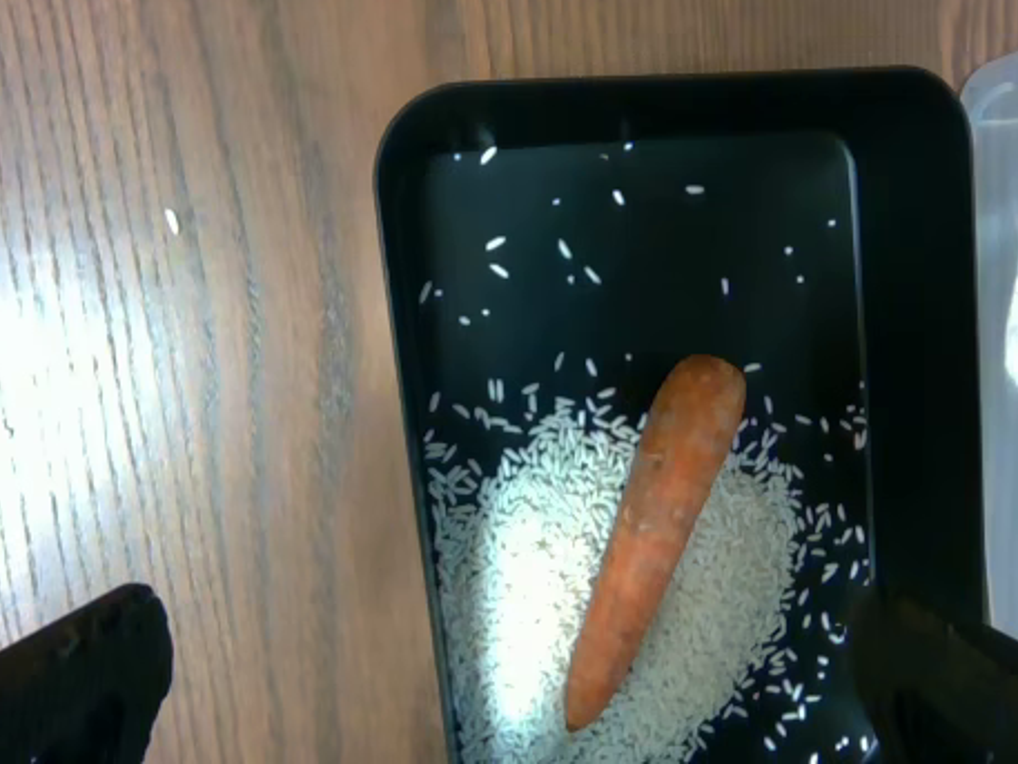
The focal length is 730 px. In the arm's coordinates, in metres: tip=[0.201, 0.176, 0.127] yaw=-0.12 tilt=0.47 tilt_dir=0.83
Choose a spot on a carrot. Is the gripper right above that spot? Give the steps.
Carrot: at (653, 529)
Where the gripper would land: (375, 437)
Gap right in the image ~ 0.083 m
Gap up in the image ~ -0.028 m
Image right, in the arm's axes = (cos(yaw), sin(yaw)) = (cos(-0.12), sin(-0.12)) = (0.993, -0.120)
Image up, in the arm's axes = (-sin(yaw), cos(yaw)) = (0.120, 0.993)
Move = gap right * image right + gap up * image up = 0.083 * (0.993, -0.120) + (-0.028) * (0.120, 0.993) = (0.079, -0.038) m
Goal = tip + move = (0.201, 0.176) + (0.079, -0.038) = (0.280, 0.138) m
Length of the move = sqrt(0.079**2 + (-0.038)**2) = 0.088 m
Lined up (within 0.02 m)? 0.088 >= 0.02, so no
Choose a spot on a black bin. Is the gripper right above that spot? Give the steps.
Black bin: at (676, 105)
Where the gripper would land: (375, 437)
Gap right in the image ~ 0.088 m
Gap up in the image ~ 0.102 m
Image right, in the arm's axes = (cos(yaw), sin(yaw)) = (cos(-0.12), sin(-0.12)) = (0.993, -0.120)
Image up, in the arm's axes = (-sin(yaw), cos(yaw)) = (0.120, 0.993)
Move = gap right * image right + gap up * image up = 0.088 * (0.993, -0.120) + 0.102 * (0.120, 0.993) = (0.100, 0.091) m
Goal = tip + move = (0.201, 0.176) + (0.100, 0.091) = (0.301, 0.267) m
Length of the move = sqrt(0.100**2 + 0.091**2) = 0.135 m
Lined up (within 0.02 m)? 0.135 >= 0.02, so no
